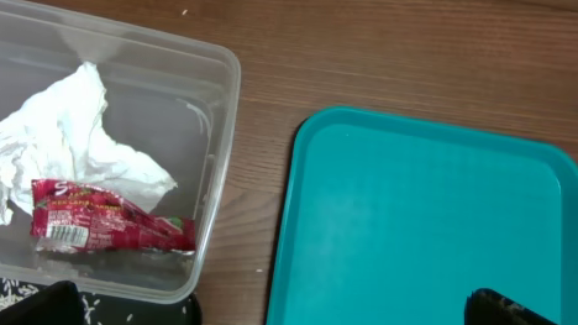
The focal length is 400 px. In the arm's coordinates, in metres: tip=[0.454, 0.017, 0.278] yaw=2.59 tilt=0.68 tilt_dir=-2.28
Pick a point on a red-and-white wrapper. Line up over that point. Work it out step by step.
Red-and-white wrapper: at (85, 220)
Spot straight below the gripper: (234, 262)
Gap right in the image ≈ -0.124 m
Gap up in the image ≈ 0.033 m
Image right, in the arm's axes = (cos(yaw), sin(yaw)) = (cos(2.59), sin(2.59)) = (-0.852, 0.524)
Image up, in the arm's axes = (-sin(yaw), cos(yaw)) = (-0.524, -0.852)
Move = gap right · image right + gap up · image up = -0.124 · (-0.852, 0.524) + 0.033 · (-0.524, -0.852) = (0.088, -0.093) m
Goal = tip + move = (0.454, 0.017) + (0.088, -0.093) = (0.542, -0.076) m
Length of the move = √(0.088² + (-0.093)²) = 0.128 m
Already lined up (within 0.02 m)? 0.128 ≥ 0.02, so no
